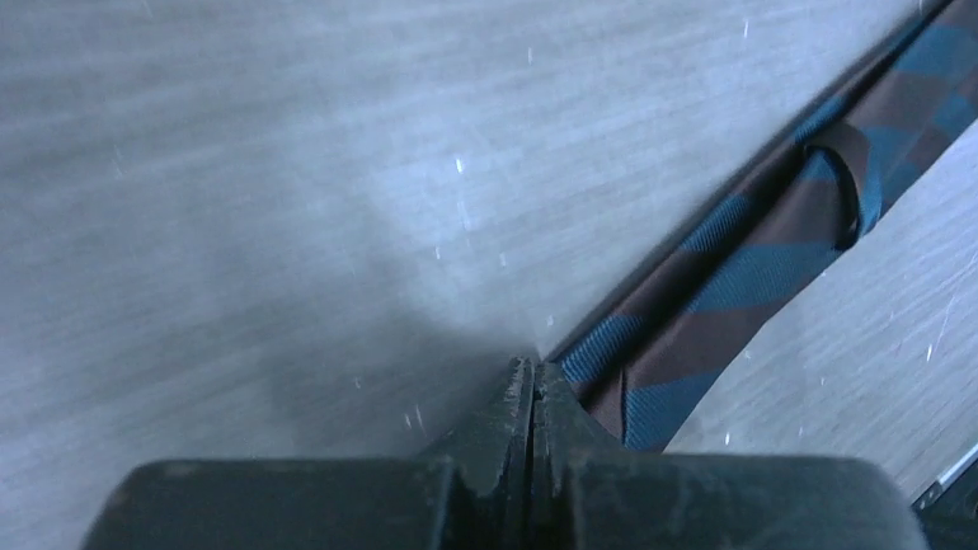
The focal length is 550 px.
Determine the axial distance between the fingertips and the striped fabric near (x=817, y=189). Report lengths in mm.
68

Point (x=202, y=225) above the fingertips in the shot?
yes

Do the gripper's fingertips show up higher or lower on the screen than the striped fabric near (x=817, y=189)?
lower

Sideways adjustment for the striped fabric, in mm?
right by 98

